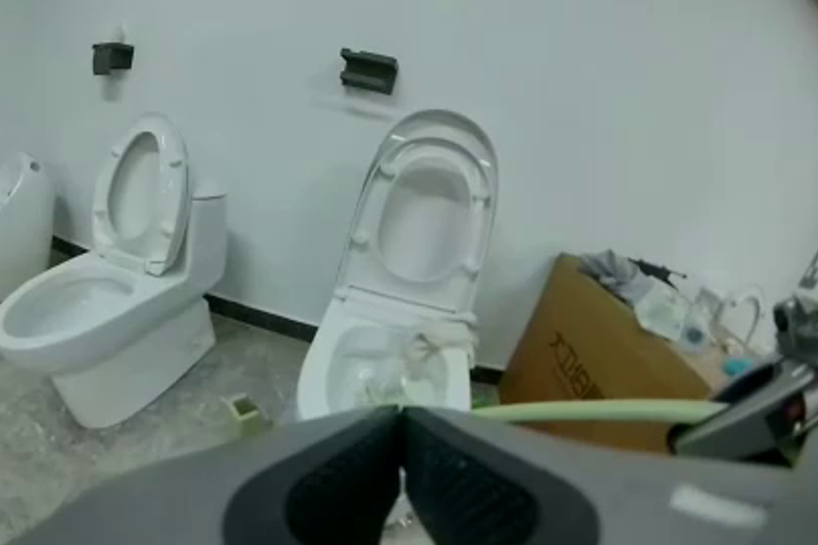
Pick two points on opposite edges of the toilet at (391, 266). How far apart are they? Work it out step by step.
Actual size ~ 37.0 cm
Opposite edges: (342, 260), (479, 278)
Apparent size = sqrt((479 - 342)**2 + (278 - 260)**2) = 138 px
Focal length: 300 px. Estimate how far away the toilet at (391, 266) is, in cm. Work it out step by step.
Depth = focal length * actual size / apparent size = 300 * 37.0 / 138 = 80.4 cm
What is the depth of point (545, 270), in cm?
107.0
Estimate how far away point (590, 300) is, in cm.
78.4
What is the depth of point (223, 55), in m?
0.91
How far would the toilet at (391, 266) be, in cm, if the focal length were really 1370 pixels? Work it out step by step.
Depth = focal length * actual size / apparent size = 1370 * 37.0 / 138 = 367.3 cm
